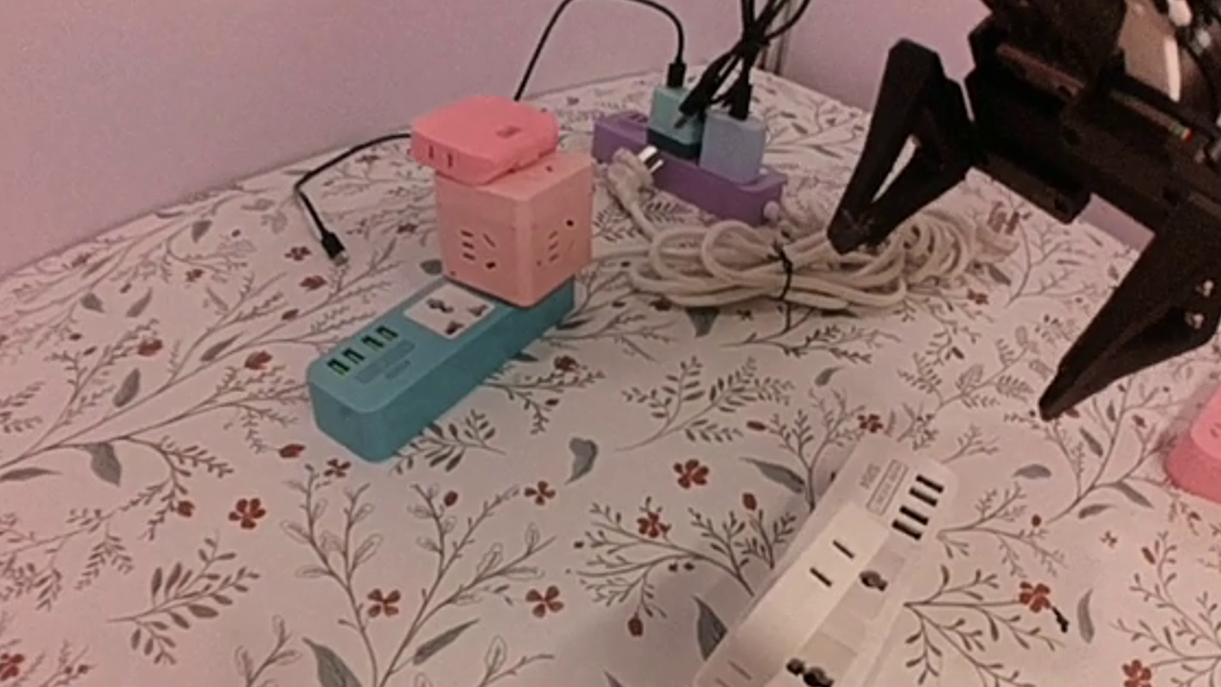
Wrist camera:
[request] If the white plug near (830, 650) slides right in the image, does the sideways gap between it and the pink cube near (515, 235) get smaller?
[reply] no
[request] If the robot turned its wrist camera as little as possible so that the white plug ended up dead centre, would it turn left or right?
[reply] right
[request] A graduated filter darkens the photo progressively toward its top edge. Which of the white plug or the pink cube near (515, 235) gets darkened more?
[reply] the pink cube
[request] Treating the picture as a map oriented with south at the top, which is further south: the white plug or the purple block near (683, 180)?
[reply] the purple block
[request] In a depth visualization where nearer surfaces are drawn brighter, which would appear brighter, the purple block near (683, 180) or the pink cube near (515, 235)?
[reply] the pink cube
